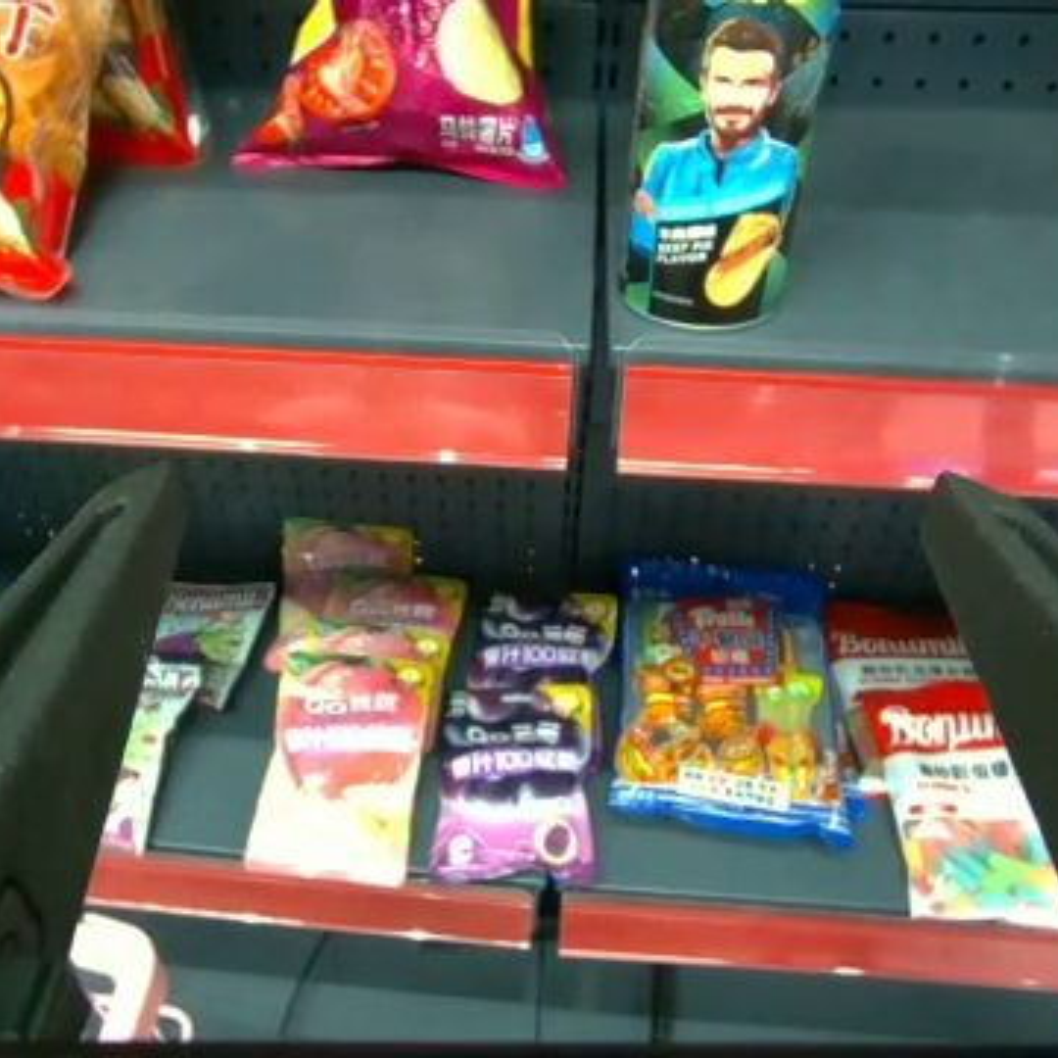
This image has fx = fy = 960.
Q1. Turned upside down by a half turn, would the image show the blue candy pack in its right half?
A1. no

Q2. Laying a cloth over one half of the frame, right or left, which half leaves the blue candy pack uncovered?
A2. left

